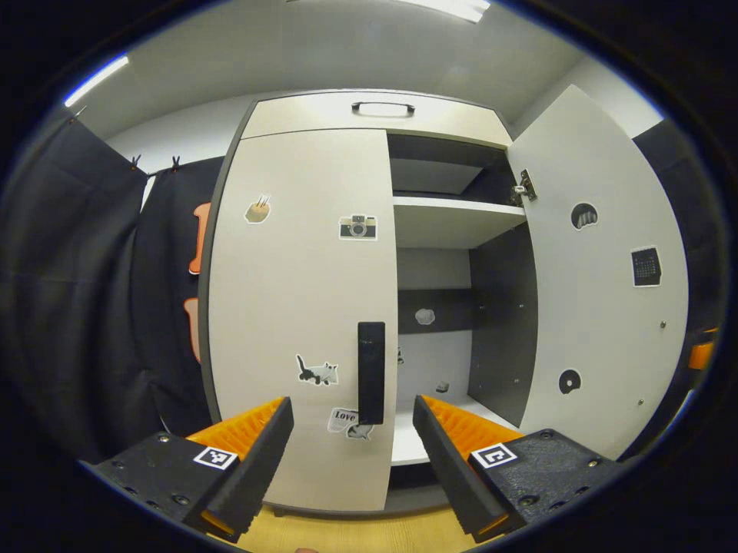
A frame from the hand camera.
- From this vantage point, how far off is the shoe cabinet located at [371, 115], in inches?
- 14.1 in
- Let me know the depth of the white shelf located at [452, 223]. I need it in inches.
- 16.3 in
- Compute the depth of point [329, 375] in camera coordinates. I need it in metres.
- 0.289 m
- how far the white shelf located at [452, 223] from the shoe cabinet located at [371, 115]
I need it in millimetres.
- 271 mm
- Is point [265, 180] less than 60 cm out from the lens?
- yes
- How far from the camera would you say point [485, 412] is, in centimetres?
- 45.9 cm
